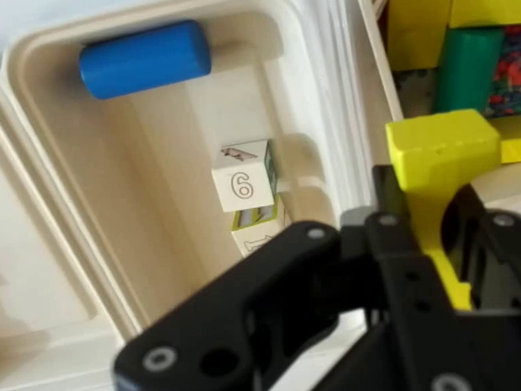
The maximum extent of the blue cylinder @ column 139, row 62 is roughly 66 mm.
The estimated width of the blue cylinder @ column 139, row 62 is 29 mm.
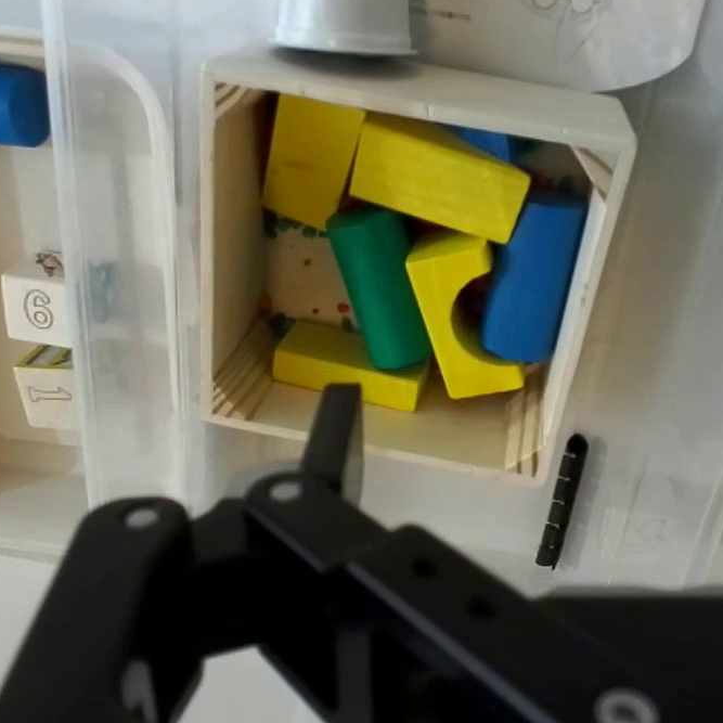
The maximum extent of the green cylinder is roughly 64 mm.
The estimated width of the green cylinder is 23 mm.
